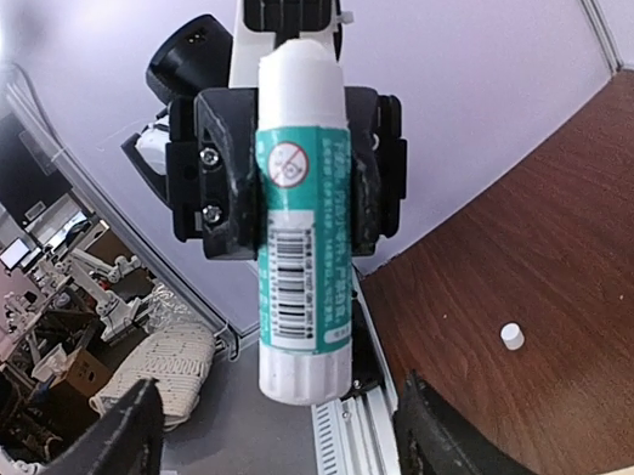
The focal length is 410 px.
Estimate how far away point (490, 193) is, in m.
0.658
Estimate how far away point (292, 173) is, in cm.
8.9
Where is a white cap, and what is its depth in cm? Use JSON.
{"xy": [511, 333], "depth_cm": 39.4}
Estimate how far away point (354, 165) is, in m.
0.097
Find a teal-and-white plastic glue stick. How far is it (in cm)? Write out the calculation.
Position in the image: (304, 136)
Edge pixels: (266, 222), (348, 221)
Apparent size = √((348 − 266)² + (222 − 221)²) = 82 px
True size ≈ 1.9 cm
Distance = focal length × true size ÷ apparent size = 410 × 1.9 ÷ 82 = 9.5 cm
